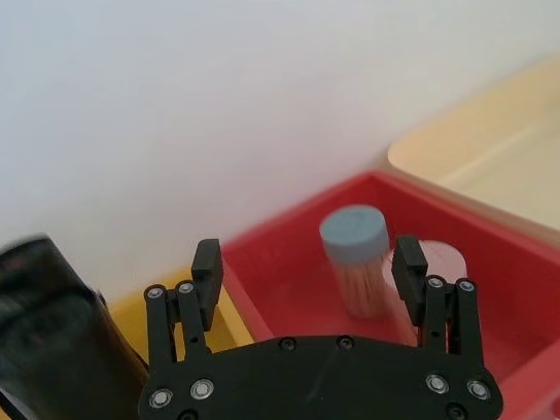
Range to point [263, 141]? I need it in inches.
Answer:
About 14.2 inches.
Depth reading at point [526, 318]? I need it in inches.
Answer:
About 10.7 inches.
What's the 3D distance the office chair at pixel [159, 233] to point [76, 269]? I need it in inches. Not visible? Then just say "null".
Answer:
null
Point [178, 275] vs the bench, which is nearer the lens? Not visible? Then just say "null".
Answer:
null
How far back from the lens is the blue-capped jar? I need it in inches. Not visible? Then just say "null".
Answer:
11.7 inches from the camera.
